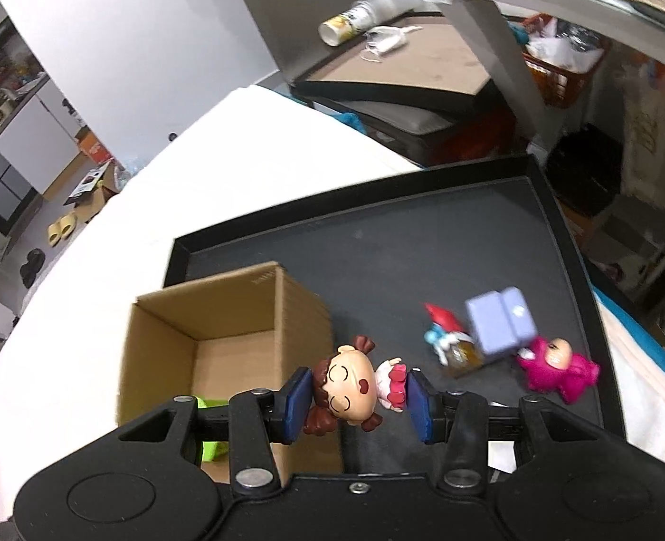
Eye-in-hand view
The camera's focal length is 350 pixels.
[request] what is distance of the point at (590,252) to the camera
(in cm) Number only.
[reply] 72.6
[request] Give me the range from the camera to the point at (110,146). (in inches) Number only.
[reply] 52.4
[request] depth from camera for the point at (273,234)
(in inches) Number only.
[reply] 15.9
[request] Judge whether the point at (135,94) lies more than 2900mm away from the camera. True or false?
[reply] False.
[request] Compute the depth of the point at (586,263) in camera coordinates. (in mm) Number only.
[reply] 528
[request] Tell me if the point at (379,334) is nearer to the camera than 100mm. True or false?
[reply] False.
